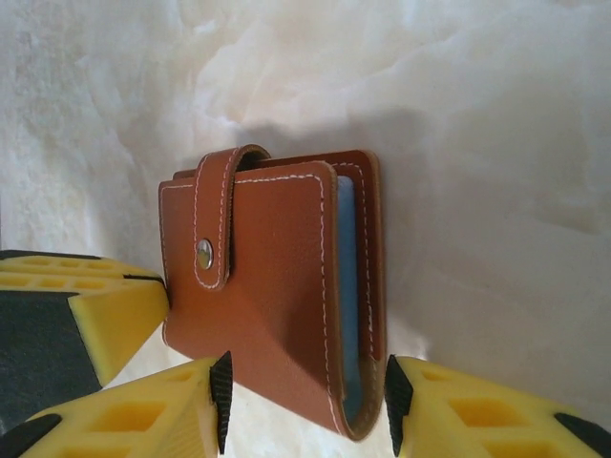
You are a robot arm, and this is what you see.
estimated 3D distance, the spot at x=523, y=253 to the spot at x=122, y=344 (cm): 13.2
estimated 3D distance, the spot at x=190, y=401 to the spot at x=98, y=52 (cm): 21.7
estimated 3D distance, the spot at x=564, y=376 to the spot at x=440, y=301 (cm): 3.0
deeper of the spot at x=98, y=52 and the spot at x=440, y=301: spot at x=98, y=52
